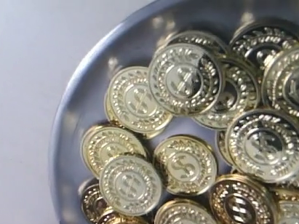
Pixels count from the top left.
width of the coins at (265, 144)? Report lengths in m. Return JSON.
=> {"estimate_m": 0.030}
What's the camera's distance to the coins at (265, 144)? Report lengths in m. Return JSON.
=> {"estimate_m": 0.156}
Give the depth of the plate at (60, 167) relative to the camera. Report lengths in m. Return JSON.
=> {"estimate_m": 0.197}
